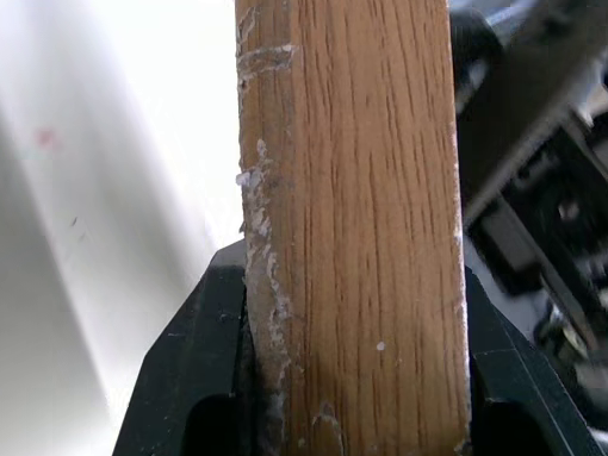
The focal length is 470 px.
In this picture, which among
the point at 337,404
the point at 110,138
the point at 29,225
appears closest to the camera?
the point at 337,404

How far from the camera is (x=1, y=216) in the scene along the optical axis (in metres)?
0.160

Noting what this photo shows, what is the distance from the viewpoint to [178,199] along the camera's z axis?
0.931 ft

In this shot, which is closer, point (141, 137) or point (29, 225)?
point (29, 225)

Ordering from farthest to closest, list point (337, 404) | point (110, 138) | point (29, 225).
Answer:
point (110, 138)
point (29, 225)
point (337, 404)

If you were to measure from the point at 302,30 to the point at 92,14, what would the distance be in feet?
0.842

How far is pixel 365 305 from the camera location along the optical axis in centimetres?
6.1

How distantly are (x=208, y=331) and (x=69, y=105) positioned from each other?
0.631ft

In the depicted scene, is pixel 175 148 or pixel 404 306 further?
pixel 175 148

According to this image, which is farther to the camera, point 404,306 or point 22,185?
point 22,185

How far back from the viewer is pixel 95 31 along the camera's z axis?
26.4 cm

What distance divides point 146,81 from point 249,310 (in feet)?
0.901

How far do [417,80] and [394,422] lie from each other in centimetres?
4.5

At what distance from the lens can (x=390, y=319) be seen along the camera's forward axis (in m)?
0.061

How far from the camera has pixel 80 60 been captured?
24.0cm

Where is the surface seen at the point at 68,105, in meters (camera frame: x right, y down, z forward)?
(-0.112, -0.059, 0.216)

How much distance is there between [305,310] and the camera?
6.0 centimetres

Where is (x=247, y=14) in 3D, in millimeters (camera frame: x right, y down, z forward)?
(-8, -30, 65)

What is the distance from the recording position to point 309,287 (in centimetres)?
6.1

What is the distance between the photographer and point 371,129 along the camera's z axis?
0.207ft

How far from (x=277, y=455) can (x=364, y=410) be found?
0.51 inches

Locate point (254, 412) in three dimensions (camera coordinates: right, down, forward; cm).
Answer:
(-0.7, 2.5, 6.3)
